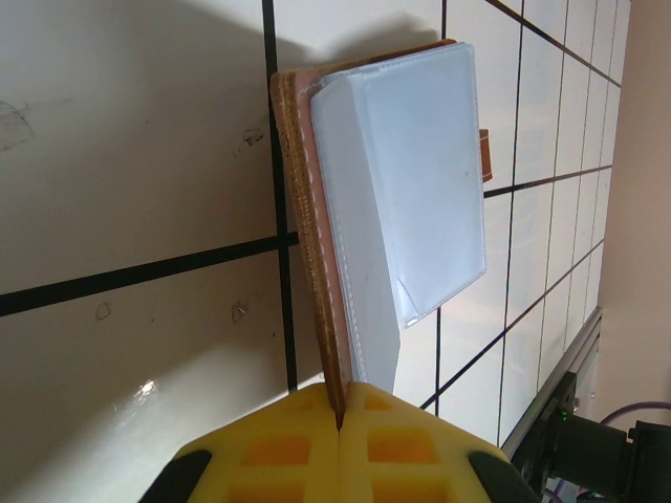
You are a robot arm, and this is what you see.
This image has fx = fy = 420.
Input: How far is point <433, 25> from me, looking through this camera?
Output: roughly 172 millimetres
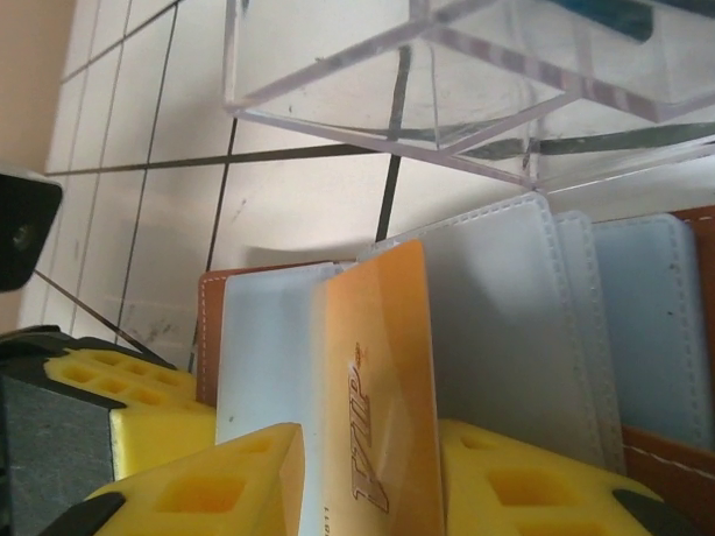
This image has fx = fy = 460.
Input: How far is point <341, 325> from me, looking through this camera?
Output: roughly 107 millimetres
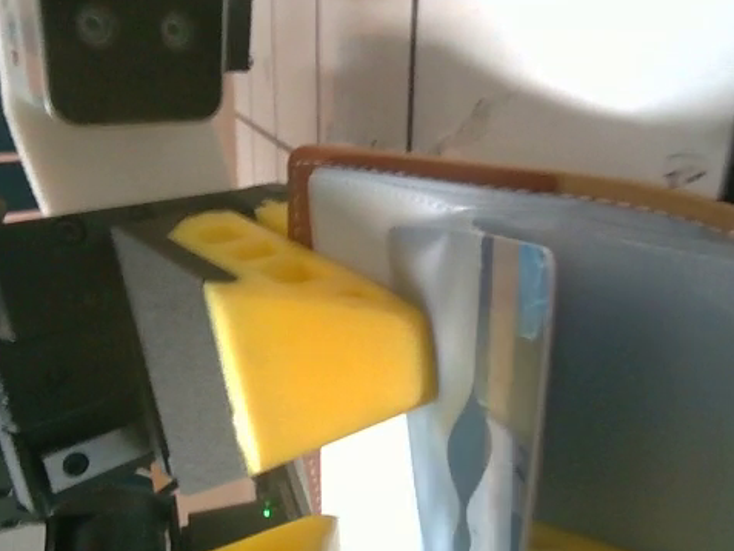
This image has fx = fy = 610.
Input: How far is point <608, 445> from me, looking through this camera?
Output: roughly 74 millimetres
